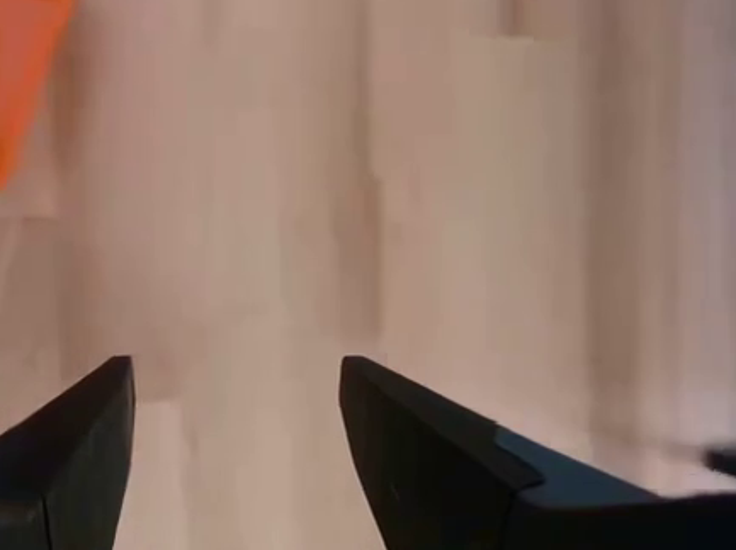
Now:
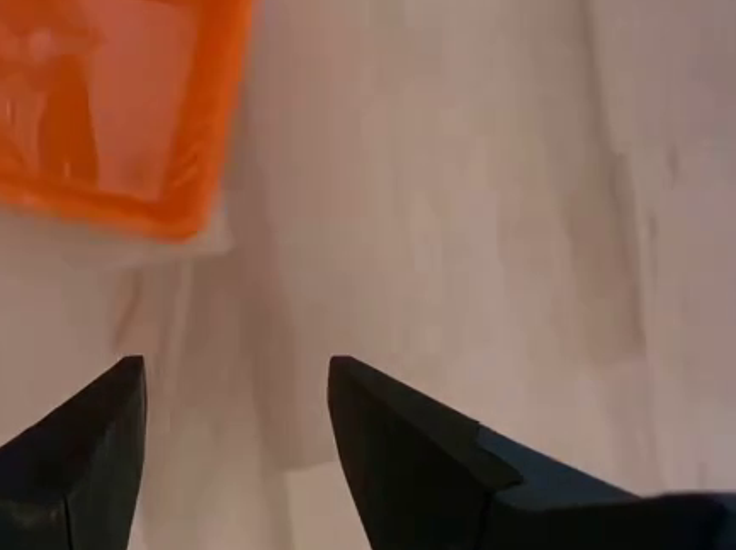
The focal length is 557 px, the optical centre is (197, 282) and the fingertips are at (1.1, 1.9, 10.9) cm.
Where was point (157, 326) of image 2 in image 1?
out of view
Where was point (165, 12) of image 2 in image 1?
out of view
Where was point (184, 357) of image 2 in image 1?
[5, 298]
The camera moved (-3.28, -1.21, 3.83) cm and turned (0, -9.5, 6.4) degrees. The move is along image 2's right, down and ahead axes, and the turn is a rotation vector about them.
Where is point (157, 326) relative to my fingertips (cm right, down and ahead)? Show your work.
Match in image 1: out of view, so can't triangulate
Depth by eye ≈ 18.8 cm
Right of the camera = (x - centre x) × depth / focal length = (157 - 197) × 18.8 / 557 = -1.4 cm
Down from the camera = (y - centre y) × depth / focal length = (326 - 282) × 18.8 / 557 = 1.5 cm
From the fingertips = (right, down, depth) - fingertips = (-1.4, 1.5, 18.8) - (1.1, 1.9, 10.9) = (-2.5, -0.4, 7.9) cm
Would the fingertips close on that exact spot? no
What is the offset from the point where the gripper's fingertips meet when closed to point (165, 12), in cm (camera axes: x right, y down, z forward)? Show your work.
Match in image 1: out of view, so can't triangulate
Depth by eye ≈ 18.5 cm
Right of the camera = (x - centre x) × depth / focal length = (165 - 197) × 18.5 / 557 = -1.1 cm
Down from the camera = (y - centre y) × depth / focal length = (12 - 282) × 18.5 / 557 = -9.0 cm
From the fingertips = (right, down, depth) - fingertips = (-1.1, -9.0, 18.5) - (1.1, 1.9, 10.9) = (-2.2, -10.9, 7.6) cm
Would the fingertips close on that exact spot? no
